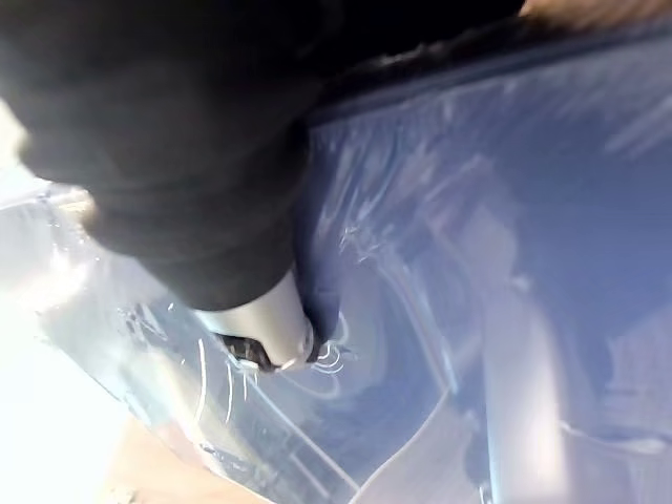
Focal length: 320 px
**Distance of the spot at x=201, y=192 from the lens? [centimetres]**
Estimated at 6.0 cm.

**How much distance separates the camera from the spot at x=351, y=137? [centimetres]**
Looks like 6.9 cm.

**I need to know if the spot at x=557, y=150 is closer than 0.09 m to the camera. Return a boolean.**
True

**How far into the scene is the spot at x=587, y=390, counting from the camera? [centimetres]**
Estimated at 7.4 cm.

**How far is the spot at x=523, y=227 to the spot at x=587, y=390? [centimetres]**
Close to 4.3 cm.

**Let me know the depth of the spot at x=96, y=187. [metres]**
The spot at x=96, y=187 sits about 0.062 m away.

